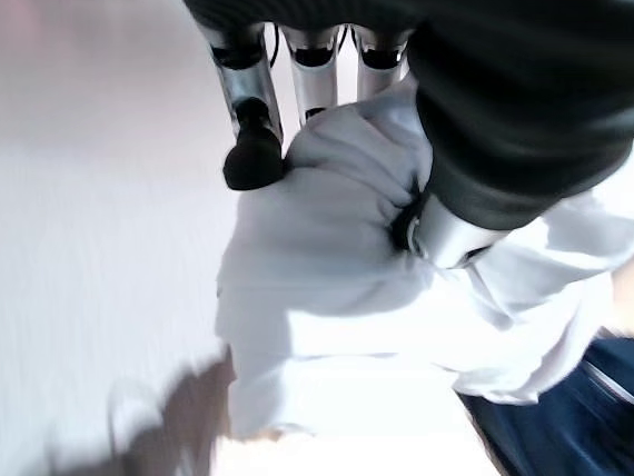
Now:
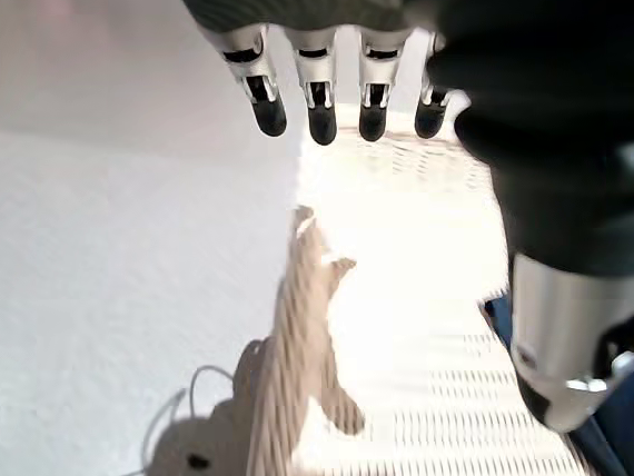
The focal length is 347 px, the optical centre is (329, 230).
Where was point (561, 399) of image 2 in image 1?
moved
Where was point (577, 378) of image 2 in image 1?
moved
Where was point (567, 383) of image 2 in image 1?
moved
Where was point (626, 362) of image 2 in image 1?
moved
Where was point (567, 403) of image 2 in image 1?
moved
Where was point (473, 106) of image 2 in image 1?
on the gripper
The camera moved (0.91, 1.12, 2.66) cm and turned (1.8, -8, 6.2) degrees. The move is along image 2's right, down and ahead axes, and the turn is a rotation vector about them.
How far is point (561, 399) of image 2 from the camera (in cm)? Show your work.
Same point in image 1: it moved, so can't triangulate
Estimated depth ≈ 8.5 cm
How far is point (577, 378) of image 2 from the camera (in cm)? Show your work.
Same point in image 1: it moved, so can't triangulate
Estimated depth ≈ 7.8 cm
